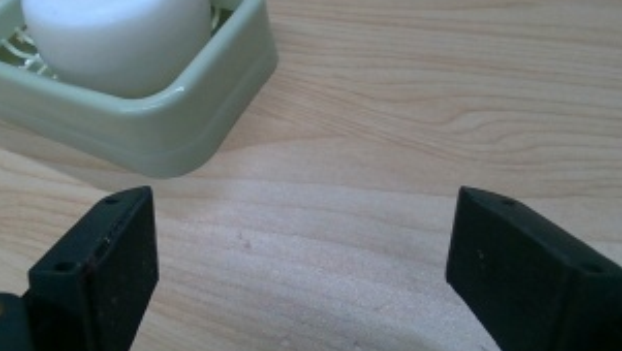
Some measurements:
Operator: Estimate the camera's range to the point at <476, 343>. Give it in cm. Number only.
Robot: 12.4
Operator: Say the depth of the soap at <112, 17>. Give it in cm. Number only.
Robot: 14.2
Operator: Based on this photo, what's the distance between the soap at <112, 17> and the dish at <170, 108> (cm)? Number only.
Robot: 3.5
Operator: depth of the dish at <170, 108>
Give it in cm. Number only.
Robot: 14.4
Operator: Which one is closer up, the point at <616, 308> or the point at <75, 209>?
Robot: point at <616, 308>
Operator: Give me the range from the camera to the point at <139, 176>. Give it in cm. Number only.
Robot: 16.5
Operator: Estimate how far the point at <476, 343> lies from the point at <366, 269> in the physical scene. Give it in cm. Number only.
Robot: 3.5
